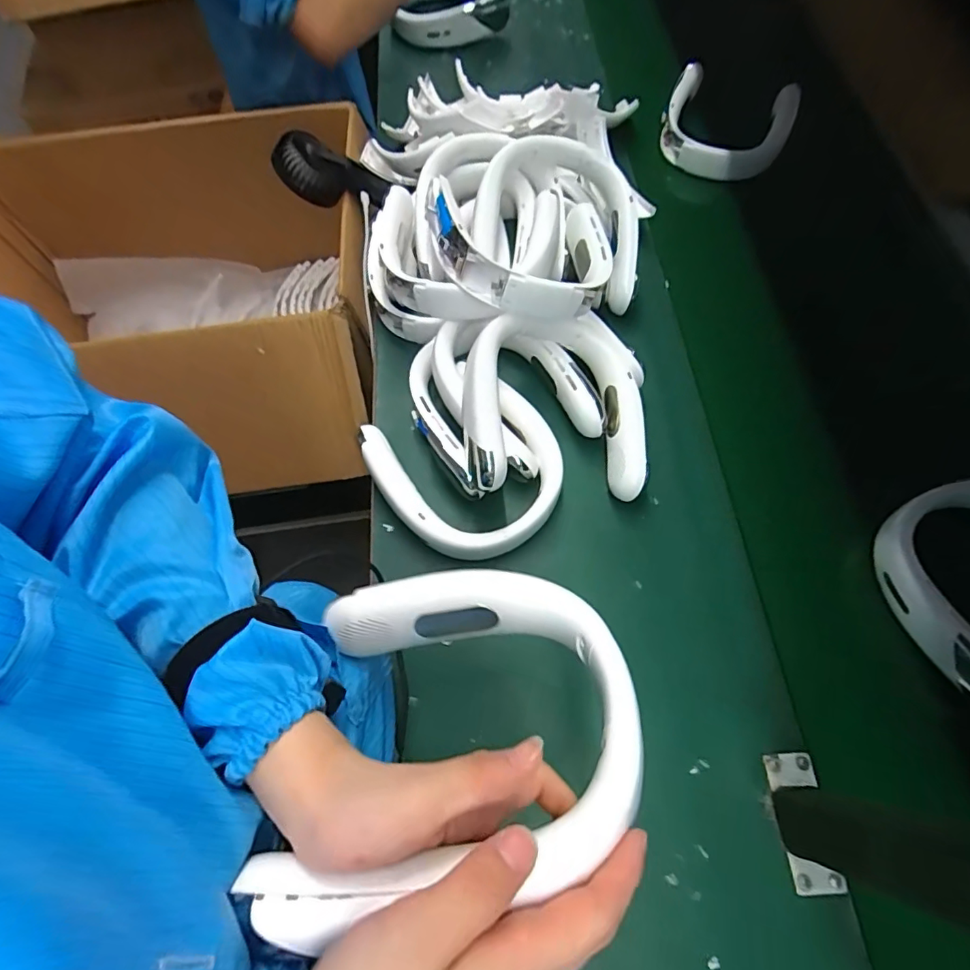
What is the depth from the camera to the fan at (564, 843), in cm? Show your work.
Edges: (250, 858), (606, 858)
Physical size across the line of sight ≈ 20.0 cm
Size in pixels = 606 − 250 = 356 px
Focal length ≈ 520 px
Distance from the camera = focal length × physical size / size in pixels = 520 × 20.0 / 356 = 29.2 cm
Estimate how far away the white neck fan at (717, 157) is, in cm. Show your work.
Edges: (664, 111), (788, 138)
Physical size across the line of sight ≈ 19.3 cm
Size in pixels = √((788 − 664)² + (138 − 111)²) = 127 px
Distance from the camera = focal length × physical size / size in pixels = 520 × 19.3 / 127 = 79.0 cm
